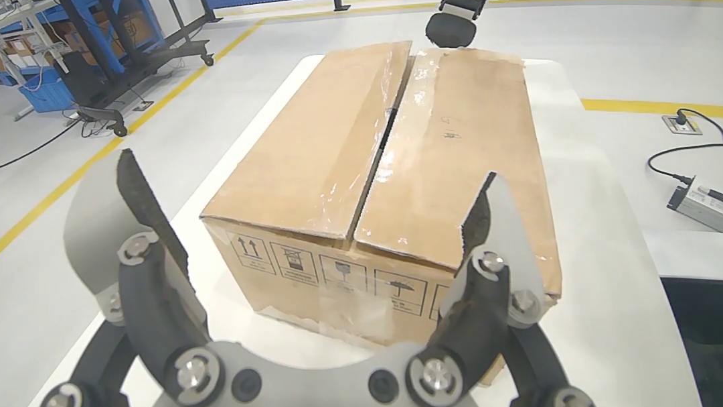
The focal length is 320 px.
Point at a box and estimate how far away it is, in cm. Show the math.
Pixel: (337, 224)
Endpoints: (207, 228), (542, 167)
Size in the image = √((542 - 207)² + (228 - 167)²) = 341 px
Real size ≈ 25.9 cm
Distance from the camera = focal length · real size / size in the image = 320 · 25.9 / 341 = 24.3 cm
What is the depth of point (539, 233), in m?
0.194
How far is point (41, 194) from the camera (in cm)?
164.0
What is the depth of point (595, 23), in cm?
210.1
